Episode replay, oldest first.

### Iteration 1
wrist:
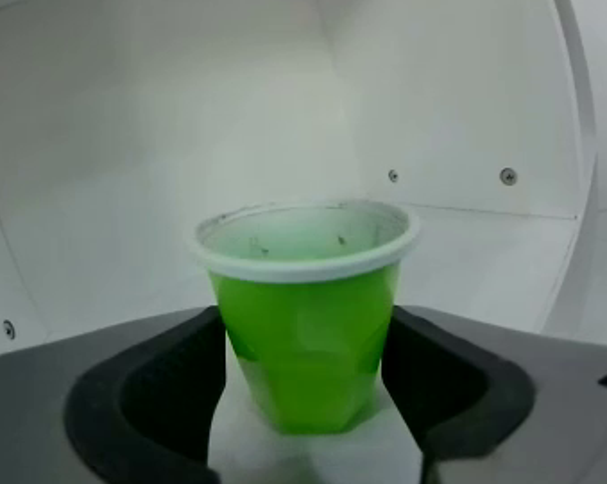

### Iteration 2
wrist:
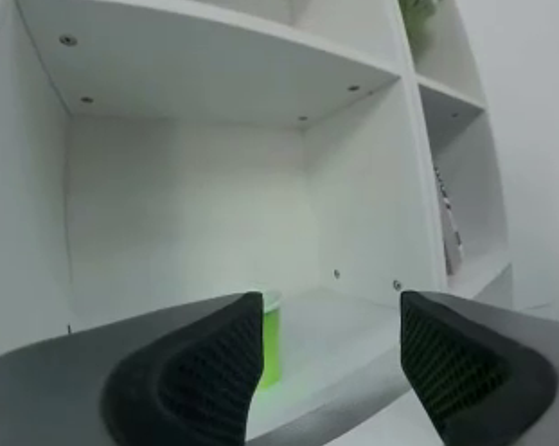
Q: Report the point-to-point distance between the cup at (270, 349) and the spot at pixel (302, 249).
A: 10.3 inches
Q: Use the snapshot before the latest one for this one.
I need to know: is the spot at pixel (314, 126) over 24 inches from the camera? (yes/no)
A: no
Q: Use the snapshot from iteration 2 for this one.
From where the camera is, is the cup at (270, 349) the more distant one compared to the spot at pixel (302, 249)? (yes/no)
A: no
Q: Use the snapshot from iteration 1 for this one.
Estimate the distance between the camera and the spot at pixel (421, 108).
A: 8.8 inches
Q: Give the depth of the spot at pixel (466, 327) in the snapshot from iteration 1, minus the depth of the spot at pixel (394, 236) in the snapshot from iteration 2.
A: -10.6 inches
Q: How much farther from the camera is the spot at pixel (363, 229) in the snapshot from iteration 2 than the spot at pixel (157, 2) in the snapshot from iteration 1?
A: 8.6 inches
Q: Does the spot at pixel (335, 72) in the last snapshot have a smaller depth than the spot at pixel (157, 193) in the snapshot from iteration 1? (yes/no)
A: no
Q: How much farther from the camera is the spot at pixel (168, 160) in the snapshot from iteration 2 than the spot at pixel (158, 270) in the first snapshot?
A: 5.7 inches
